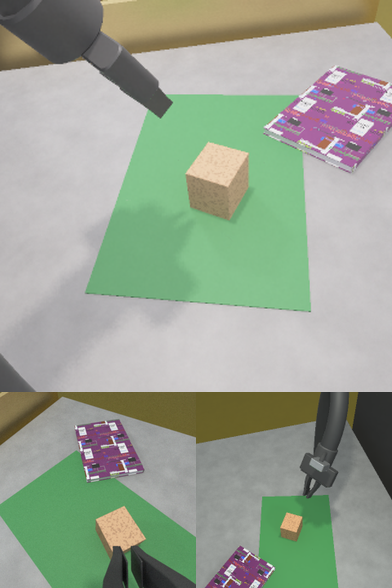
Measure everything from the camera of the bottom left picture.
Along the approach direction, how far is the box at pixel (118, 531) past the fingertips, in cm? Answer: 13.0 centimeters
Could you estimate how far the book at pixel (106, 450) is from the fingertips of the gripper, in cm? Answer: 36.7 centimeters
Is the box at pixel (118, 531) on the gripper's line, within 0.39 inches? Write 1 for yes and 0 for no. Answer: 0
